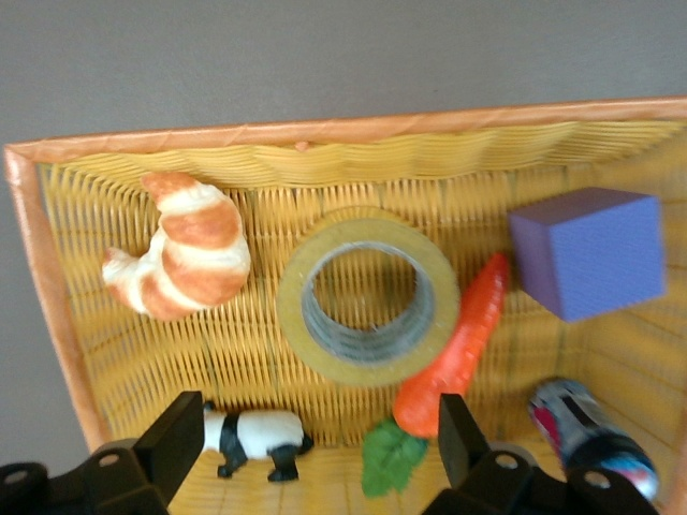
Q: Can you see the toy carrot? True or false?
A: true
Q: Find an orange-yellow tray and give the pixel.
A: [322, 134]
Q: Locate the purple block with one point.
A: [587, 251]
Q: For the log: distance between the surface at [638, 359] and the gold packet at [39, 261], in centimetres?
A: I can't find the gold packet in this picture.
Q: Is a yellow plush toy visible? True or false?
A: false
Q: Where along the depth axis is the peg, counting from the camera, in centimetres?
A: I don't see the peg anywhere in the frame.
